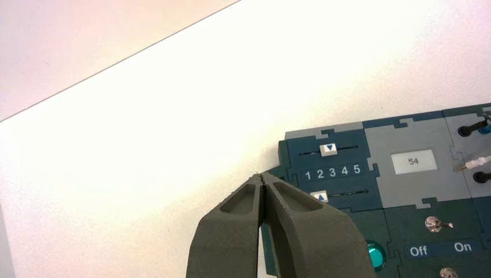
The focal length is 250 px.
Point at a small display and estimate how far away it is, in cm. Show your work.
Position in the image: (413, 161)
Opposite edges: (393, 164), (434, 159)
Apparent size = sqrt((434 - 393)^2 + (164 - 159)^2) = 41 px
Physical size: about 5.0 cm
Depth = focal length * physical size / apparent size = 250 * 5.0 / 41 = 30.5 cm
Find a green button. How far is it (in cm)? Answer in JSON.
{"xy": [376, 250], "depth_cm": 27.9}
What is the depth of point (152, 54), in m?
0.49
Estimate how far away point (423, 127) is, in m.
0.31
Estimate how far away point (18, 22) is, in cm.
36.1
